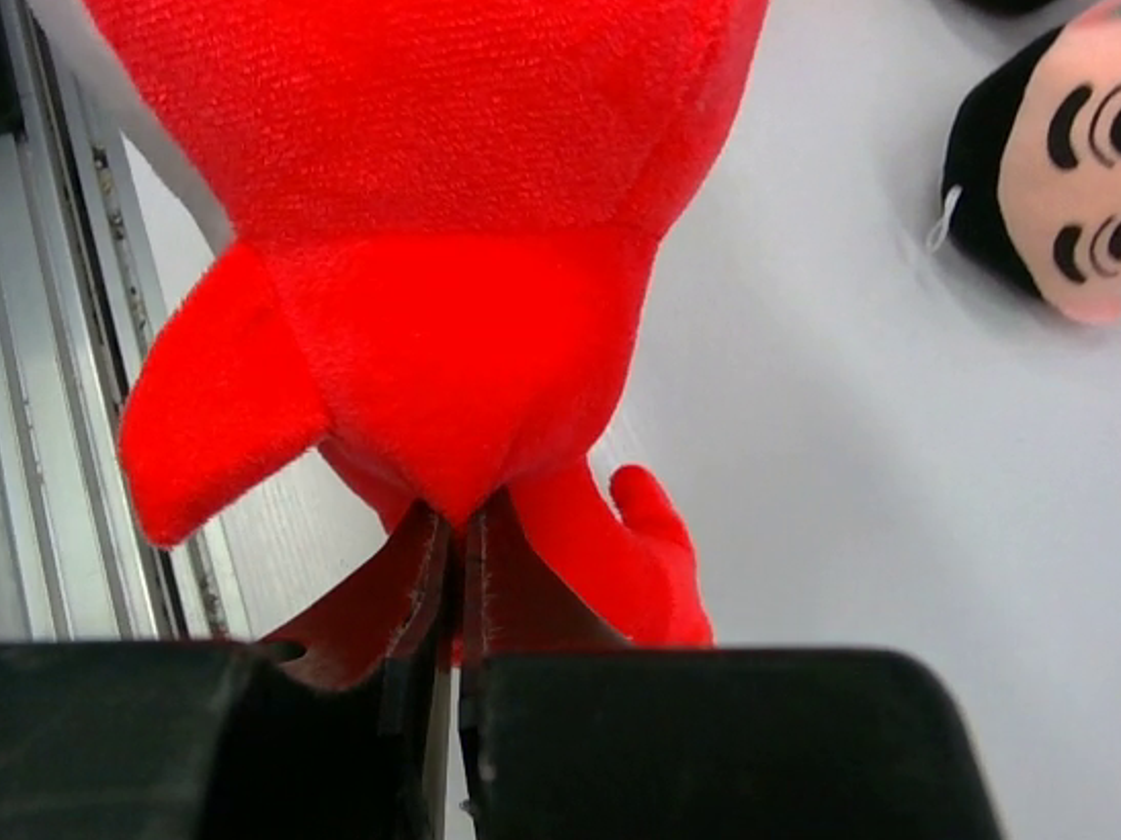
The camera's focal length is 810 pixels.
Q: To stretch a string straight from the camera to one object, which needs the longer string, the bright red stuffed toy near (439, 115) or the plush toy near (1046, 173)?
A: The plush toy
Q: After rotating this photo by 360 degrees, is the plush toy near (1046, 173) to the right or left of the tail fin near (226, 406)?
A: Right
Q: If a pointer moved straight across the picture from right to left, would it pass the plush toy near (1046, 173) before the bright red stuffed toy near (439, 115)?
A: Yes
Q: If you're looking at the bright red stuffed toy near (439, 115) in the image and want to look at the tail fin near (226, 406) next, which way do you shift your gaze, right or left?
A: Left
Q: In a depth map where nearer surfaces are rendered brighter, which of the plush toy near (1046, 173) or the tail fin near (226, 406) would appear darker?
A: The plush toy
